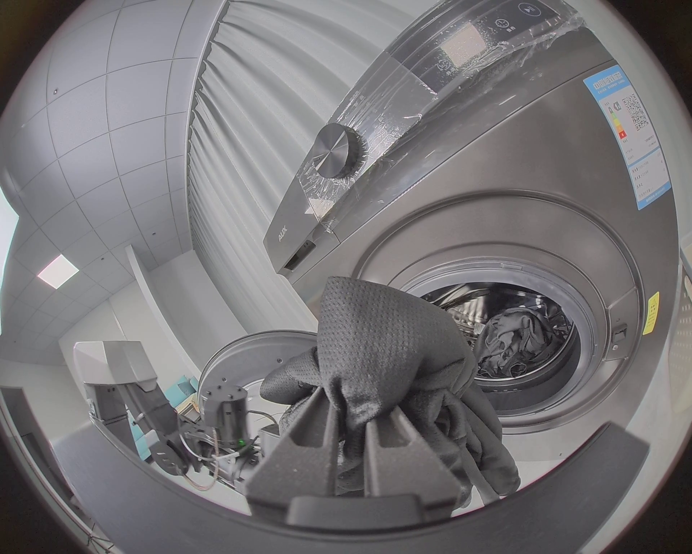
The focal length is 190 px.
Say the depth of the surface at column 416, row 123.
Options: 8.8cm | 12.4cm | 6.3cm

12.4cm

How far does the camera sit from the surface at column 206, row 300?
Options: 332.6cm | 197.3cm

332.6cm

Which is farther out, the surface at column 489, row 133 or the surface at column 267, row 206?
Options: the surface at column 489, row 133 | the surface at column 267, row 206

the surface at column 267, row 206

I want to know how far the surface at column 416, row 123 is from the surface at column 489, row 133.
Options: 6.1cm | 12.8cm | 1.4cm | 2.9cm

6.1cm

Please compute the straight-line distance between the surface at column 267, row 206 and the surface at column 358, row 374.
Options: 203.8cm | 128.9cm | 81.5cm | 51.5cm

128.9cm

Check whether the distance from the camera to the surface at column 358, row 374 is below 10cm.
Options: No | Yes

Yes

